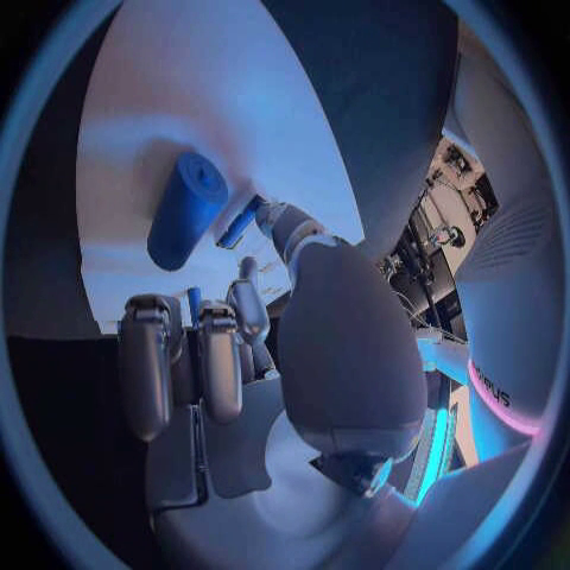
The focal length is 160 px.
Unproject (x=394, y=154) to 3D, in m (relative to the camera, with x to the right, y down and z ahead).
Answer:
(0.134, -0.122, 0.136)

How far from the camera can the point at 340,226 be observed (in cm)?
22.2

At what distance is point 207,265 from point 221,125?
0.118 m

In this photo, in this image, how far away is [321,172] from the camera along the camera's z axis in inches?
5.04

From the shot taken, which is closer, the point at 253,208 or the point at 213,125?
the point at 213,125

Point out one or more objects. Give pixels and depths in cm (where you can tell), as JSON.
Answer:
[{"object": "blue cylinder", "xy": [187, 210], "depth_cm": 7.1}, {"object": "board", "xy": [178, 106]}]

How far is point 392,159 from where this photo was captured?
14.2cm

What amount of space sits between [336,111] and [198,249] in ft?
0.483

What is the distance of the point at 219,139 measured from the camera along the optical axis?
76 millimetres

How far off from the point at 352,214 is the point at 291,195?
0.388 feet

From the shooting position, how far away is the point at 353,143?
11.2 centimetres

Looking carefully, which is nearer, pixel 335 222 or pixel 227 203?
pixel 227 203

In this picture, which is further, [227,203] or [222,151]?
[227,203]

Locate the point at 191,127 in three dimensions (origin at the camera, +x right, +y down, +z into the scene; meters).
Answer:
(-0.048, -0.068, 0.063)

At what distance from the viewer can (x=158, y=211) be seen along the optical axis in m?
0.075

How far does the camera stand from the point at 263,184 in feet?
0.382

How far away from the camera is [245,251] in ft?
0.554

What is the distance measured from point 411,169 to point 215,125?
0.259 metres
